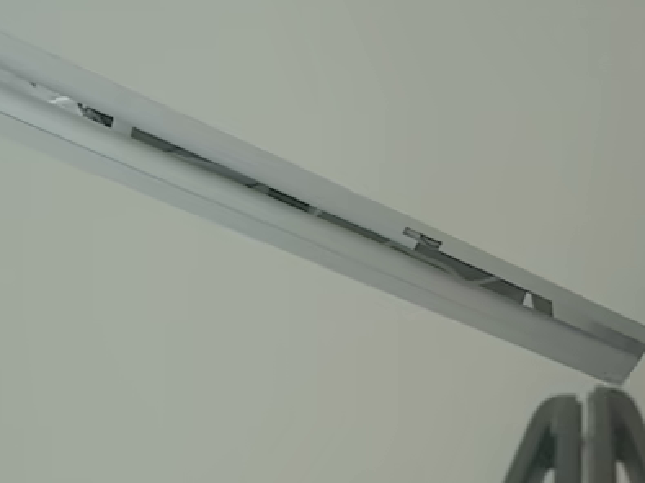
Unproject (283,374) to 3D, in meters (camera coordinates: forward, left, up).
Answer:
(0.828, 0.037, -0.131)

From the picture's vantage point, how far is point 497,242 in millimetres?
731

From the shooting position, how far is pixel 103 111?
76.3 cm

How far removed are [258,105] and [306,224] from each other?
0.350ft

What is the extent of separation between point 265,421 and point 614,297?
37.6cm

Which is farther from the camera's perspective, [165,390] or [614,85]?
[165,390]

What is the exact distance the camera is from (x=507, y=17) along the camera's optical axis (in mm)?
646

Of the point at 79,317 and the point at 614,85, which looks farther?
the point at 79,317

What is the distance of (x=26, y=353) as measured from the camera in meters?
0.88

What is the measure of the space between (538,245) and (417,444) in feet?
0.84

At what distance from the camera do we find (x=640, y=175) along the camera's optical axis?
0.67 metres

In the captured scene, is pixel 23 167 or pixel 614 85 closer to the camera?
pixel 614 85

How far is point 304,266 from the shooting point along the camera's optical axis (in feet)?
2.54

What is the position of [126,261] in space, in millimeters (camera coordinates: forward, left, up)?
(810, 167, -22)

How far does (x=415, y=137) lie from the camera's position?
2.320 ft

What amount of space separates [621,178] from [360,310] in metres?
0.27

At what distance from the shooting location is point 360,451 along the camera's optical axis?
0.85 meters

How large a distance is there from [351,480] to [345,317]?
7.90 inches

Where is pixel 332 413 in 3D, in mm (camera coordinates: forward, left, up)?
(838, -8, -174)

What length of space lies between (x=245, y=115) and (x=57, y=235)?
8.23 inches

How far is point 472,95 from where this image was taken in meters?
0.68
